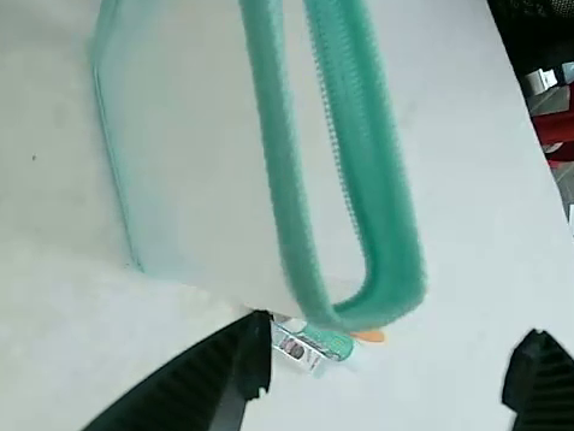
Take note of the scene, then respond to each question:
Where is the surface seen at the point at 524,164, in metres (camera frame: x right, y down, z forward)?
(0.201, -0.043, 0.462)

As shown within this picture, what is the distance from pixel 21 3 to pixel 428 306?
325 mm

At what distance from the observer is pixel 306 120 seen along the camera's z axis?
353 millimetres

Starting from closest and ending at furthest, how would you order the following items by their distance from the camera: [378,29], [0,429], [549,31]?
[0,429] → [378,29] → [549,31]

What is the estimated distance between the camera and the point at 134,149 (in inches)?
11.54

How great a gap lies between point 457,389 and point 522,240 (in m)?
0.140

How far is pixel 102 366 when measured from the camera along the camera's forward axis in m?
0.291

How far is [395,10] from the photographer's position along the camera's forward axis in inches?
15.24

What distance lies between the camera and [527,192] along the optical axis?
1.524ft

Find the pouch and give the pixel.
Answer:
(212, 125)

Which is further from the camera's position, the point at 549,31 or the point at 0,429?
the point at 549,31

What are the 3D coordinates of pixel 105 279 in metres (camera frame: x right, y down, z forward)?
(-0.097, 0.035, 0.291)

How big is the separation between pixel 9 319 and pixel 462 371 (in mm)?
332

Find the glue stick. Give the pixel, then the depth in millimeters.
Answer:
(307, 349), 335 millimeters

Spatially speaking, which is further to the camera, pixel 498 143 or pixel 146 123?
pixel 498 143

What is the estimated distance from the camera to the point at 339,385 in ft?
1.220

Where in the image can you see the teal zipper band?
(348, 159)

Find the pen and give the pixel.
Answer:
(371, 336)

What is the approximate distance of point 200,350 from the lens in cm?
11.7

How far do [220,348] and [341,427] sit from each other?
0.286 meters

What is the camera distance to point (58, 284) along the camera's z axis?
28.0 cm
